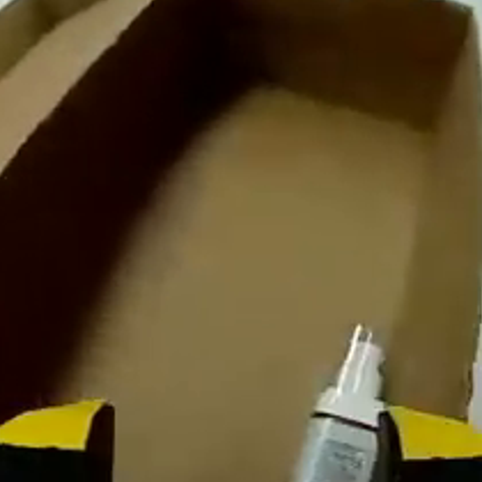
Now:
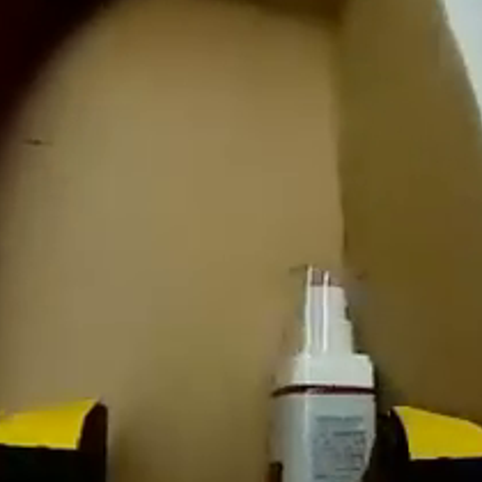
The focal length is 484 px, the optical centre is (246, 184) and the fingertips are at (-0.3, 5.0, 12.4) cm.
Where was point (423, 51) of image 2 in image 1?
[474, 149]
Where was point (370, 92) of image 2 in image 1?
[443, 185]
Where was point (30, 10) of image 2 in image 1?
[176, 101]
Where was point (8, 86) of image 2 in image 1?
[153, 166]
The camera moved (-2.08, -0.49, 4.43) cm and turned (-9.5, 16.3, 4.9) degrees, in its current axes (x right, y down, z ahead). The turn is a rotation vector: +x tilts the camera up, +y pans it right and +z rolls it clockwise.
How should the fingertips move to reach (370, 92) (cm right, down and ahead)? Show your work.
In image 1: (443, 185)
Lens distortion: too large to triangulate
Depth by eye: about 18.6 cm
Right of the camera = (x - centre x) * depth / focal length = (370 - 246) * 18.6 / 484 = 4.8 cm
Down from the camera = (y - centre y) * depth / focal length = (92 - 184) * 18.6 / 484 = -3.5 cm
Offset = (right, down, depth) - fingertips = (4.8, -3.5, 18.6) - (-0.3, 5.0, 12.4) = (5.1, -8.5, 6.2) cm
Would the fingertips close on that exact spot? no
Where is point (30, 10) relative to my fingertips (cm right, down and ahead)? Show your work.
In image 1: (176, 101)
Lens distortion: too large to triangulate
Depth by eye: about 18.4 cm
Right of the camera: about -9.3 cm
Down from the camera: about -7.5 cm
Offset = (right, down, depth) - fingertips = (-9.3, -7.5, 18.4) - (-0.3, 5.0, 12.4) = (-9.0, -12.5, 6.0) cm
Would the fingertips close on that exact spot? no
